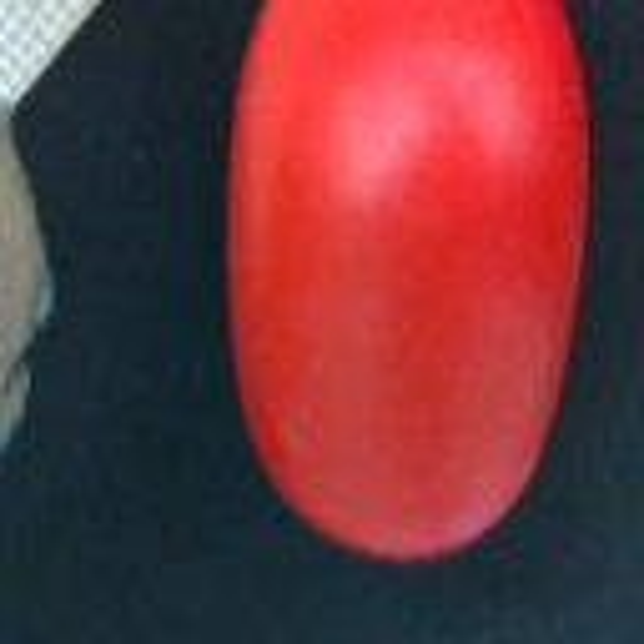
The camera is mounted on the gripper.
Distance of the sausage at pixel [405, 264] from the lens?
8.1cm
Tell me the distance from the viewpoint to point [138, 309].
11.7cm
Compute the depth of point [123, 415] in camera coordinates.
12.6cm
Depth-wise, which is further back, point [591, 445] or point [455, 284]?
Point [591, 445]
What's the 3D distance point [32, 93] to the sausage at pixel [405, 264]?
6.6cm
How far is point [32, 93] from me, looking through this camera?
10.1cm
